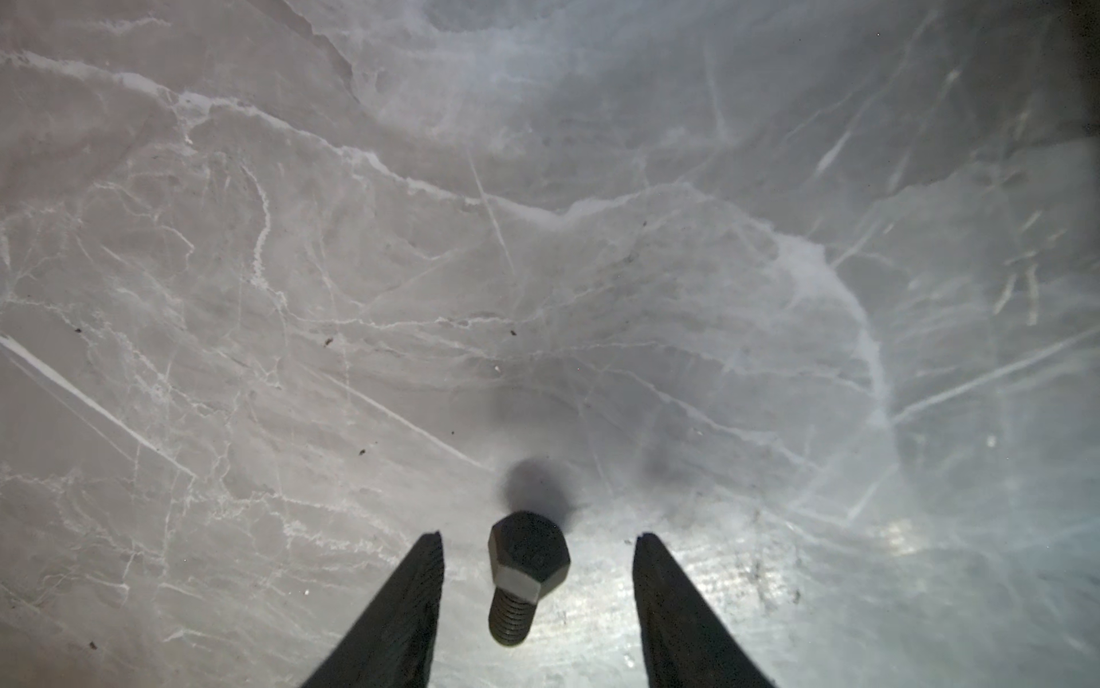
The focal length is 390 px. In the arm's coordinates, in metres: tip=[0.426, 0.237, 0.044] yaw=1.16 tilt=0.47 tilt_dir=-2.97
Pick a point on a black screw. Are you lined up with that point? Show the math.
Black screw: pixel (527, 566)
Where the gripper would land: (558, 498)
Offset right in the image: about -0.004 m
Offset up in the image: about -0.008 m
Image right, in the arm's axes = (cos(yaw), sin(yaw)) = (cos(1.16), sin(1.16)) = (0.399, 0.917)
Image up, in the arm's axes = (-sin(yaw), cos(yaw)) = (-0.917, 0.399)
Move = offset right * image right + offset up * image up = -0.004 * (0.399, 0.917) + (-0.008) * (-0.917, 0.399) = (0.006, -0.007) m
Target = tip + move = (0.426, 0.237) + (0.006, -0.007) = (0.432, 0.230) m
Length of the move = sqrt(0.006^2 + (-0.007)^2) = 0.009 m
Lined up (within 0.02 m)? 0.009 < 0.02, so yes
